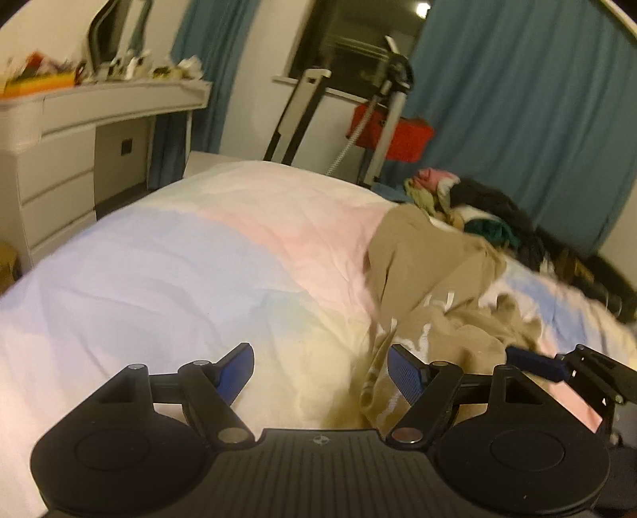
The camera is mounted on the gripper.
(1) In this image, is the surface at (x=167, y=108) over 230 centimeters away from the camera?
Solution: no
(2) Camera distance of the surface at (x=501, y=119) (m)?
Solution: Depth: 1.231 meters.
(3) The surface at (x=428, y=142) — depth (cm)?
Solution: 139.3 centimeters, roughly.
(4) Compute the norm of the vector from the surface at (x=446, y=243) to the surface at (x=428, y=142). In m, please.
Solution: I get 1.140 meters.
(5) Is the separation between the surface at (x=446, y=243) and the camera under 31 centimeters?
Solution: no
